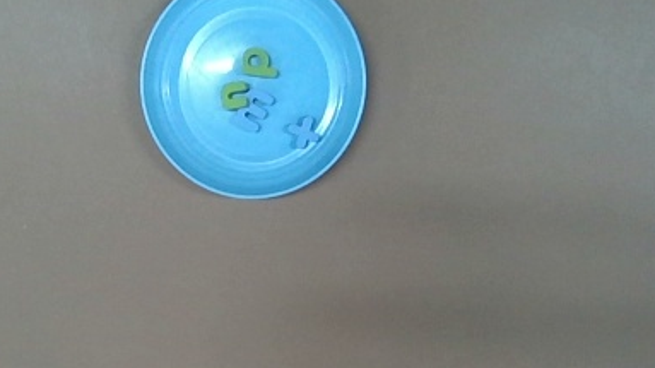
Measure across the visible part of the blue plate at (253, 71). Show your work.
Physical span ≈ 19.9 cm
Opposite edges: (141, 82), (365, 82)
Span in pixels = 365 − 141 = 224 px
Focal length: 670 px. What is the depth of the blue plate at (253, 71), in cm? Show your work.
Depth = focal length × physical span ÷ span in pixels = 670 × 19.9 ÷ 224 = 59.5 cm
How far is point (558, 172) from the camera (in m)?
0.62
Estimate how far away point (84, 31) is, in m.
0.60
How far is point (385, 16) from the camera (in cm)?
59.1
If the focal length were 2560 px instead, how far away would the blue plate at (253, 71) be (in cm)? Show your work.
Depth = focal length × physical span ÷ span in pixels = 2560 × 19.9 ÷ 224 = 227.4 cm
